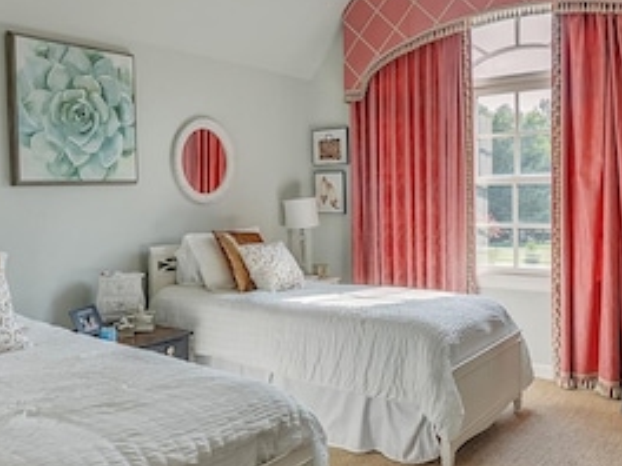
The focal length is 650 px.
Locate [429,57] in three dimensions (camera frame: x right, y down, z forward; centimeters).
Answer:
(88, -132, 487)

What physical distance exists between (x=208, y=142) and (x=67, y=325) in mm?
1669

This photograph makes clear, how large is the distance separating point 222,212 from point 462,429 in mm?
2449

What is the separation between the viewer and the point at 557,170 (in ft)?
14.4

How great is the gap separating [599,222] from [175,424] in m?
3.35

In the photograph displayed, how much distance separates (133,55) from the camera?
4127mm

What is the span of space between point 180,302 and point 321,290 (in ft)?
2.97

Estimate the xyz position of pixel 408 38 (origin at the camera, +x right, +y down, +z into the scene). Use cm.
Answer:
(72, -146, 487)

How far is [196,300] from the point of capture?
3984 mm

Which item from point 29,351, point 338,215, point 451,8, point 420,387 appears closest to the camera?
point 29,351

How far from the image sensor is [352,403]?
3393mm

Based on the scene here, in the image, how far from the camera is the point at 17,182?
11.6 feet

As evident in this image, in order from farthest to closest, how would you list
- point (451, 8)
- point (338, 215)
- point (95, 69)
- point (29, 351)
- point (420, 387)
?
point (338, 215), point (451, 8), point (95, 69), point (420, 387), point (29, 351)

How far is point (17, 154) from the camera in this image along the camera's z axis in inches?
138

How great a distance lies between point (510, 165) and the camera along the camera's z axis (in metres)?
4.82

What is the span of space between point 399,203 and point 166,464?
3.66 metres

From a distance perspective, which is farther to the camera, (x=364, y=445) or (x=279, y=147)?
(x=279, y=147)

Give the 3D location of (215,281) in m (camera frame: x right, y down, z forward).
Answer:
(-0.63, 0.31, 4.22)

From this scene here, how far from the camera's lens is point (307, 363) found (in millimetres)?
3449

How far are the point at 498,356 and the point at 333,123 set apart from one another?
262 cm

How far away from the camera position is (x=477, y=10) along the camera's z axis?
4.51 meters

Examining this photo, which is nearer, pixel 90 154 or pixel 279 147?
pixel 90 154

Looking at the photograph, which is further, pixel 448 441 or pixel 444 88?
pixel 444 88
